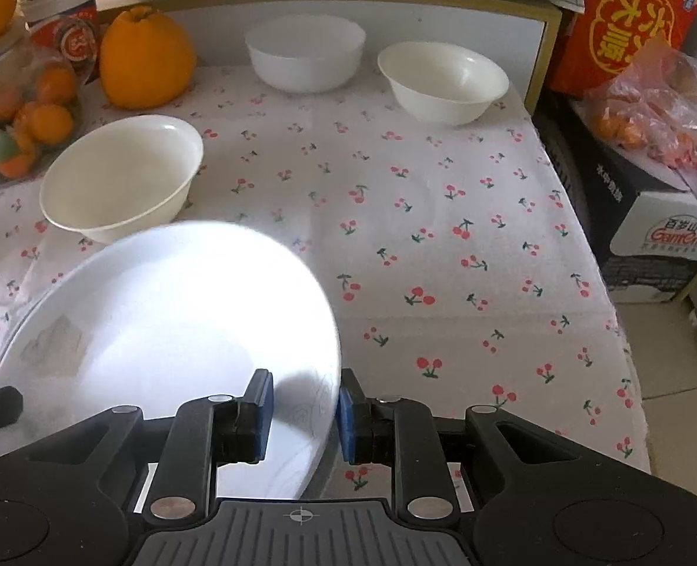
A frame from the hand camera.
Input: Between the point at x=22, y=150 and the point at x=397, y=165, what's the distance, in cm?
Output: Roughly 32.1 cm.
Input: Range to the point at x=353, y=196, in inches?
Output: Roughly 12.3 in.
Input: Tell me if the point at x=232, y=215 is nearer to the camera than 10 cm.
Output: Nope.
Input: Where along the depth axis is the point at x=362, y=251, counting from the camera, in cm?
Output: Roughly 28.2 cm.
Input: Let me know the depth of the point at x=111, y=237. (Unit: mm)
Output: Roughly 242 mm.
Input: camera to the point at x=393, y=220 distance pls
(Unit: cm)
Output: Roughly 30.0 cm.
